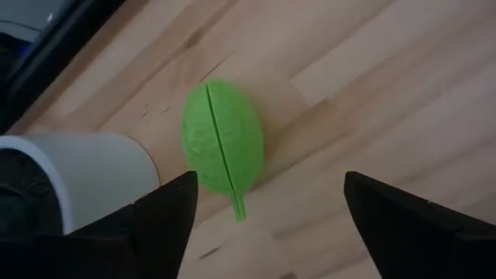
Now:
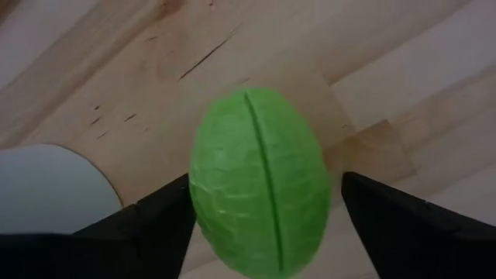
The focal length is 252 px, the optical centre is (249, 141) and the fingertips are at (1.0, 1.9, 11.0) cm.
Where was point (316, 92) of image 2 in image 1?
[279, 85]
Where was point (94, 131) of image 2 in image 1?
[143, 121]
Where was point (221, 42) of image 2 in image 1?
[223, 59]
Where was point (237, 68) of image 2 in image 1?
[231, 74]
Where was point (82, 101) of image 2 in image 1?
[137, 102]
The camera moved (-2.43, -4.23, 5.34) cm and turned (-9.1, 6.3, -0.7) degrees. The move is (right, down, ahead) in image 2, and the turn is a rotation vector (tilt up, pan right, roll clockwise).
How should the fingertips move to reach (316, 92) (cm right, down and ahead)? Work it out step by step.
In image 1: (279, 85)
Lens distortion: small
With the camera's turn undone = (279, 85) rotated by (9.1, -6.3, 0.7) degrees = (253, 42)
Disparity in x = 253 - 316 = -63 px
Pixels from centre = 253 - 249 = 4 px
Depth = (focal length × move right - pixels from centre × move ahead) / disparity = (252 × (-2.43) - 4 × 5.34) / (-63) = (-612.36 - 21.36) / (-63) = -633.72 / (-63) = 10.1 cm
Right of the camera = (x - centre x) × depth / focal length = (316 - 249) × 10.1 / 252 = 2.7 cm
Down from the camera = (y - centre y) × depth / focal length = (92 - 141) × 10.1 / 252 = -2.0 cm
From the fingertips = (right, down, depth) - fingertips = (2.7, -2.0, 10.1) - (1.0, 1.9, 11.0) = (1.7, -3.9, -0.9) cm
Between the fingers? no
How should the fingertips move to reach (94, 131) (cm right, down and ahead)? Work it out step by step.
In image 1: (143, 121)
Lens distortion: small
With the camera's turn undone = (143, 121) rotated by (9.1, -6.3, 0.7) degrees = (106, 76)
Disparity in y = 76 - 131 = -55 px
Pixels from centre = 76 - 141 = -65 px
Depth = (focal length × move down - pixels from centre × move ahead) / disparity = (252 × (-4.23) - (-65) × 5.34) / (-55) = (-1065.96 - (-347.1)) / (-55) = -718.86 / (-55) = 13.1 cm
Right of the camera = (x - centre x) × depth / focal length = (94 - 249) × 13.1 / 252 = -8.1 cm
Down from the camera = (y - centre y) × depth / focal length = (131 - 141) × 13.1 / 252 = -0.5 cm
From the fingertips = (right, down, depth) - fingertips = (-8.1, -0.5, 13.1) - (1.0, 1.9, 11.0) = (-9.1, -2.4, 2.1) cm
Between the fingers? no
